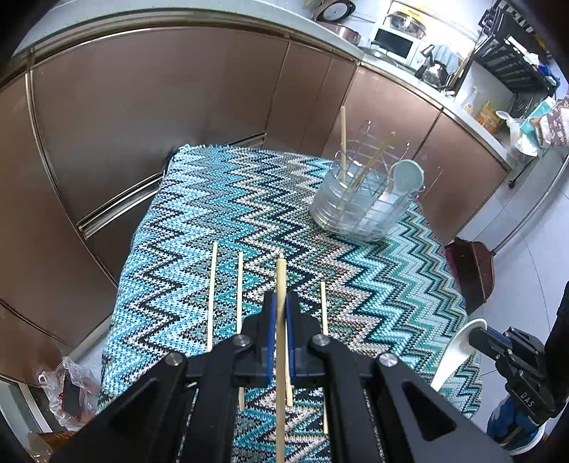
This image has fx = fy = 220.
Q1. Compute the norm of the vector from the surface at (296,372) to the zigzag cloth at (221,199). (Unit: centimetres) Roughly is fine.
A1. 31

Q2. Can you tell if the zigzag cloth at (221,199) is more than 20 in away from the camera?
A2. no

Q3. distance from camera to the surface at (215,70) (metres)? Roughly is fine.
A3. 0.32

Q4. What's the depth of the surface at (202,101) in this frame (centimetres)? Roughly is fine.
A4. 36

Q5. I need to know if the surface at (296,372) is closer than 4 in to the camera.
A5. yes

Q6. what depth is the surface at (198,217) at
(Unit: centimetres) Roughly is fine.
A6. 30

